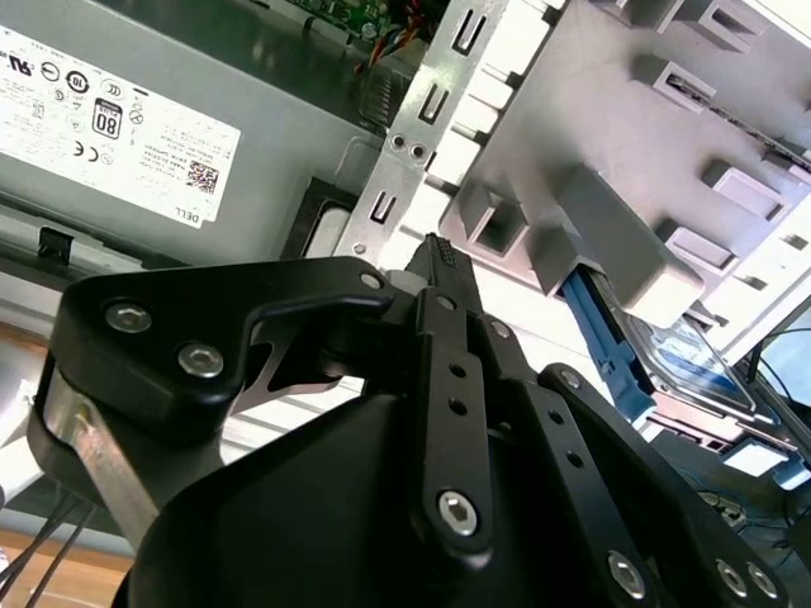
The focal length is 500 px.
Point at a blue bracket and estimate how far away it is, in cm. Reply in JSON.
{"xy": [612, 355], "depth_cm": 26.8}
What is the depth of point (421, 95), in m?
0.151
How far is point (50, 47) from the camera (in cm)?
15.5
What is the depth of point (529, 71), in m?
0.303
